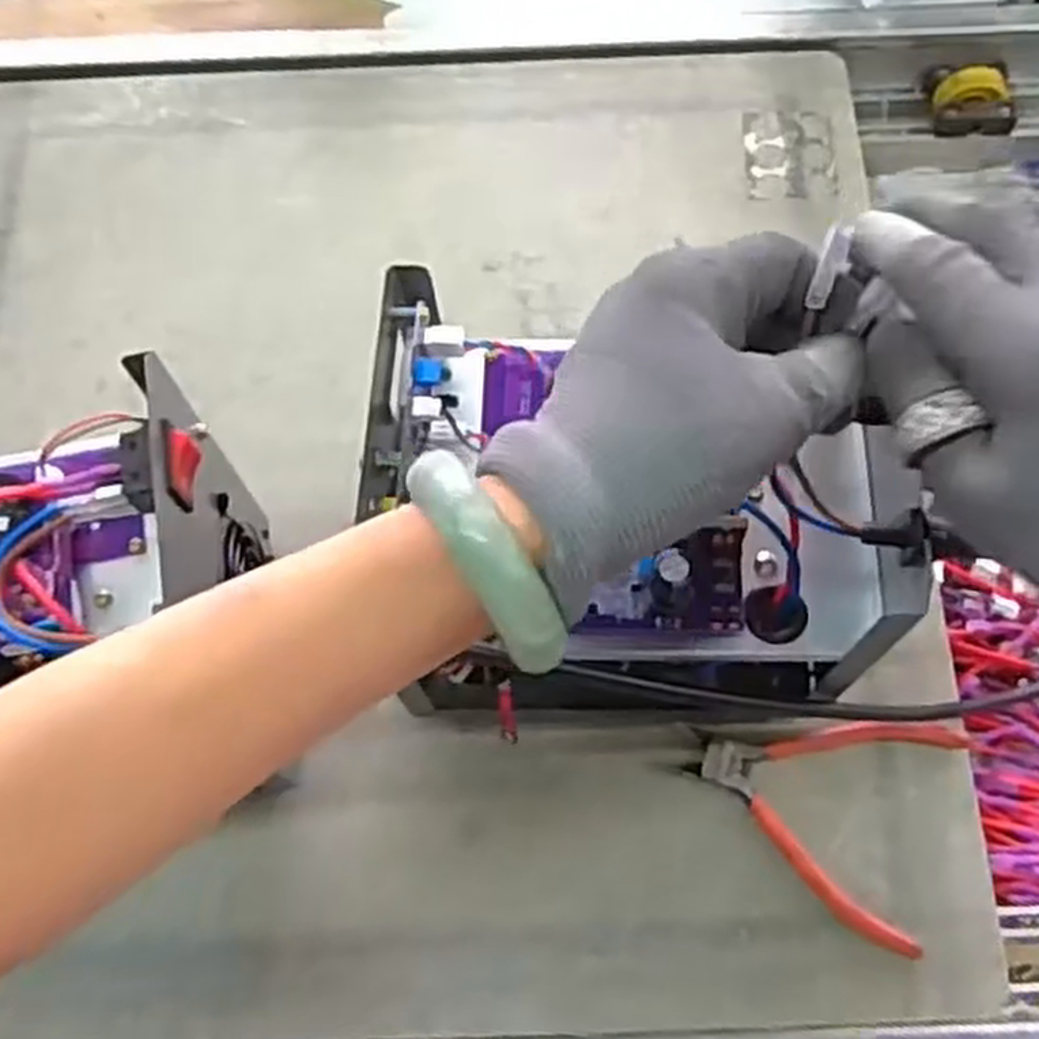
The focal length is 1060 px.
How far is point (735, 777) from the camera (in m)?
0.53
